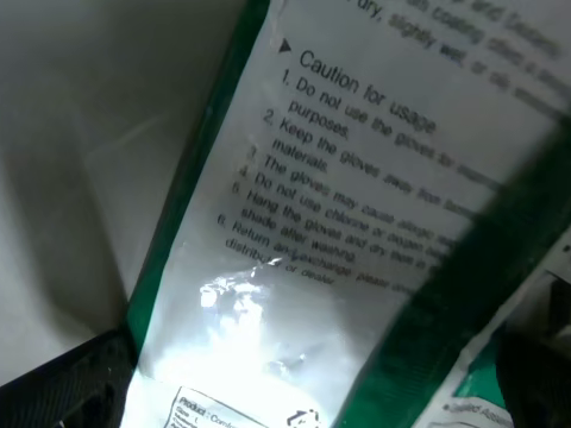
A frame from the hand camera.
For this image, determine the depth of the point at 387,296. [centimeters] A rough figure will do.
About 8 centimeters.
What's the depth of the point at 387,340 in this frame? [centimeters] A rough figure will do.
It's about 9 centimeters away.
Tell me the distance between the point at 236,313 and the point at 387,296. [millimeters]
Roughly 33 millimeters.
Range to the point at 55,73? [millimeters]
Estimated at 73 millimeters.
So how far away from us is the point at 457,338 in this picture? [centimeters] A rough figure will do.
I'd estimate 9 centimeters.
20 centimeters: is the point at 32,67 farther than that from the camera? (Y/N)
N.
